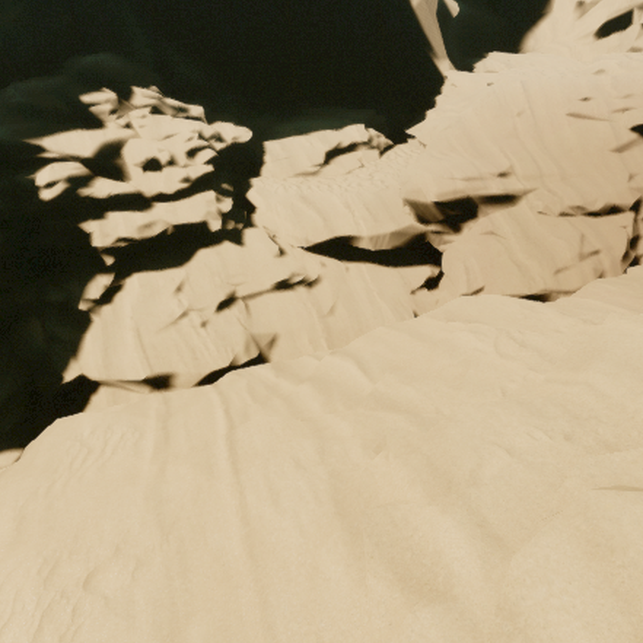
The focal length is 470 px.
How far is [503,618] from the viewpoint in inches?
95.8

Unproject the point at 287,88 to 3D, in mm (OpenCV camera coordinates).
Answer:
(-1381, -9374, 19058)

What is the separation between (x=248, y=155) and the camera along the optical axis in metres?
16.5

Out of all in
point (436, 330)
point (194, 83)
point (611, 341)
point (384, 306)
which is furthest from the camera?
point (194, 83)

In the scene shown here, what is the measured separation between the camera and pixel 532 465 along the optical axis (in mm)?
3603

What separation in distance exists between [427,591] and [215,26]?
19667 mm

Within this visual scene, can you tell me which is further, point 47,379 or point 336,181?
point 336,181

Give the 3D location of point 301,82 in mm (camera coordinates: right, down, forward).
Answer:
(-854, -9625, 19115)

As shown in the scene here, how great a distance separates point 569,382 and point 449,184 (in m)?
10.4

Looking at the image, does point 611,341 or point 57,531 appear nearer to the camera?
point 611,341

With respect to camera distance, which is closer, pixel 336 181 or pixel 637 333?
pixel 637 333

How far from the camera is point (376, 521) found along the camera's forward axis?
3.66m

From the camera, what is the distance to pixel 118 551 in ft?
16.4

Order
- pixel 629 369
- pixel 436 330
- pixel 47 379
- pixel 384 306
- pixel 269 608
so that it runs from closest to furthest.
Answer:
pixel 269 608
pixel 629 369
pixel 436 330
pixel 47 379
pixel 384 306

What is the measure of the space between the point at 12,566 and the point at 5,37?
15.8 m

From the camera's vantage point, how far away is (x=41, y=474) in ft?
22.3

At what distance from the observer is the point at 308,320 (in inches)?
512

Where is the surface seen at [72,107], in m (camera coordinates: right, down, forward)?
(-7.25, -6.21, 13.50)

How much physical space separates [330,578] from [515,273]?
11.8 m

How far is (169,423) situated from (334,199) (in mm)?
9399

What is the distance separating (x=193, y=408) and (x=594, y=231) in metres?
12.9

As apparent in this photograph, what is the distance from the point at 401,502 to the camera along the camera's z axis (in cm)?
376

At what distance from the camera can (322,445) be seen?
5232 mm
